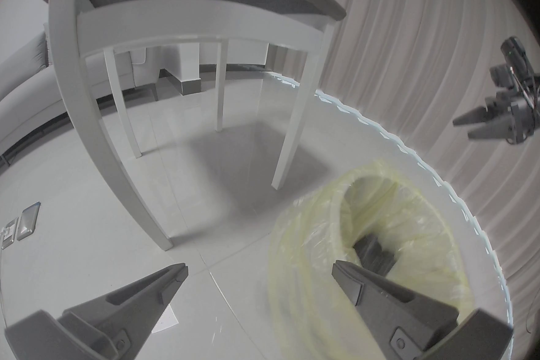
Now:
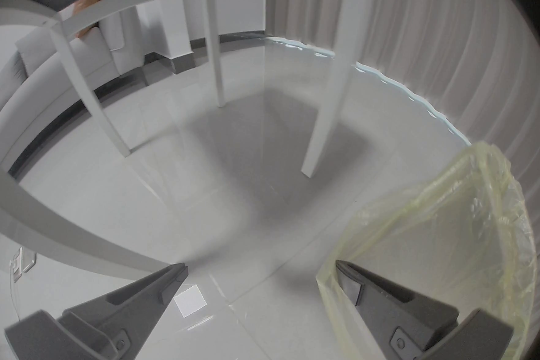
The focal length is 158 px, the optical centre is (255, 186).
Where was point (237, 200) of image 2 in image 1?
[222, 199]
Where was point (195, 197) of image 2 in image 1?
[192, 194]
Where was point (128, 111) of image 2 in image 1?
[139, 120]
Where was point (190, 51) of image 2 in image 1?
[198, 76]
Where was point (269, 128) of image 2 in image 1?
[252, 152]
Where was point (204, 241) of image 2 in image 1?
[195, 224]
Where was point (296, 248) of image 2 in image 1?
[260, 235]
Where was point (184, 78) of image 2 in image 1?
[189, 100]
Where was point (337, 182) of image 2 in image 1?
[297, 195]
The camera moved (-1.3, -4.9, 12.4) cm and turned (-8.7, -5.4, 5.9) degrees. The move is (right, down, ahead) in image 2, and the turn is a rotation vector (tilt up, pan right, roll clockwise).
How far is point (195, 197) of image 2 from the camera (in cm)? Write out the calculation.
In image 1: (192, 194)
Lens distortion: small
With the camera's turn undone = (192, 194) rotated by (8.7, 5.4, -5.9) degrees = (209, 176)
Disparity in y = 176 − 197 = -21 px
Pixels from centre = 176 − 186 = -10 px
Depth = (focal length × move down − pixels from centre × move ahead) ÷ disparity = (158 × (-4.9) − (-10) × 12.4) ÷ (-21) = (-774.2 − (-124)) ÷ (-21) = -650.2 ÷ (-21) = 31.0 cm
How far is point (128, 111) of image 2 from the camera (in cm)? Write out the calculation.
In image 1: (139, 120)
Lens distortion: too large to triangulate
Estimated depth ≈ 52.3 cm
